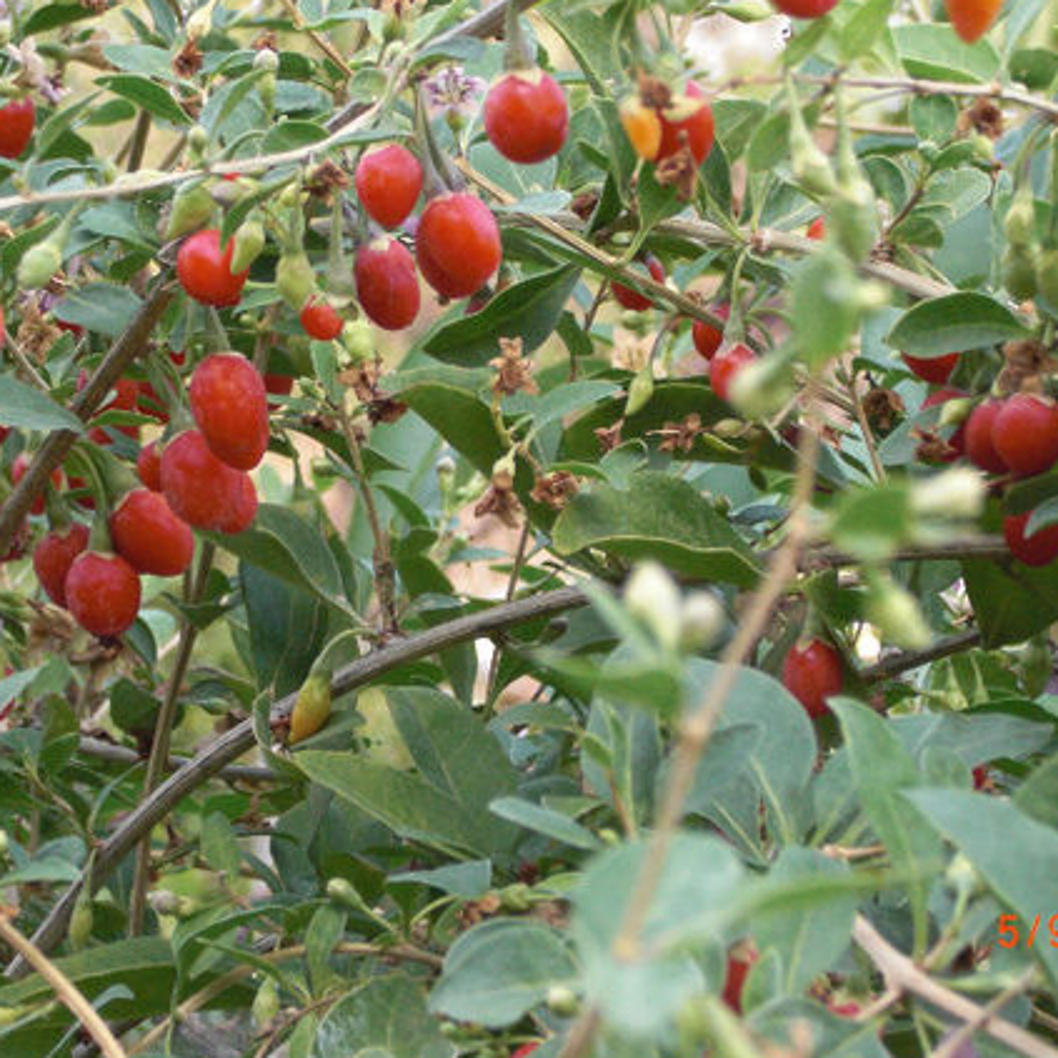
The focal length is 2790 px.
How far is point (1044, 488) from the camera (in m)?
0.36
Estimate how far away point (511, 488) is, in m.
0.39
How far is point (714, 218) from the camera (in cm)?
39.3
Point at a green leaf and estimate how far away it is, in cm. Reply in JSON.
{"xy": [1031, 884], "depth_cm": 28.1}
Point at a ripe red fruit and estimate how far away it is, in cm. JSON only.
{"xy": [231, 408], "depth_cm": 38.3}
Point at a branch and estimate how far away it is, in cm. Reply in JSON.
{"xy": [243, 734], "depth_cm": 39.2}
